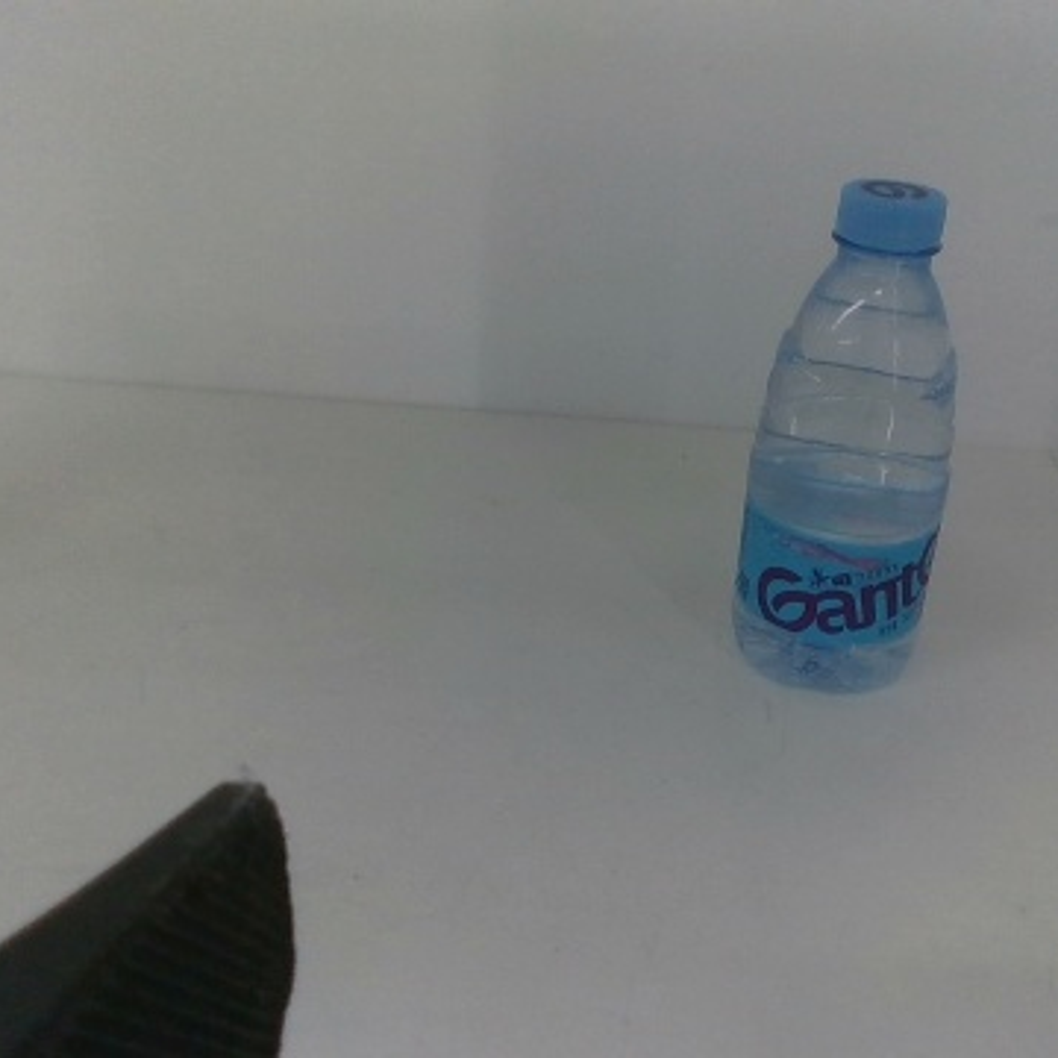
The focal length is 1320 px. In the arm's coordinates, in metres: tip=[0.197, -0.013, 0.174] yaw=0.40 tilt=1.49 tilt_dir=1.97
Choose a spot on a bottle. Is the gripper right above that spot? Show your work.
Bottle: at (850, 454)
Spot straight below the gripper: below the image
Gap right in the image ≈ 0.066 m
Gap up in the image ≈ 0.286 m
Image right, in the arm's axes = (cos(yaw), sin(yaw)) = (cos(0.40), sin(0.40)) = (0.921, 0.389)
Image up, in the arm's axes = (-sin(yaw), cos(yaw)) = (-0.389, 0.921)
Move = gap right × image right + gap up × image up = 0.066 × (0.921, 0.389) + 0.286 × (-0.389, 0.921) = (-0.050, 0.289) m
New position = tip + move = (0.197, -0.013) + (-0.050, 0.289) = (0.147, 0.276) m
Length of the move = √((-0.050)² + 0.289²) = 0.293 m
Lined up (within 0.02 m)? 0.293 ≥ 0.02, so no
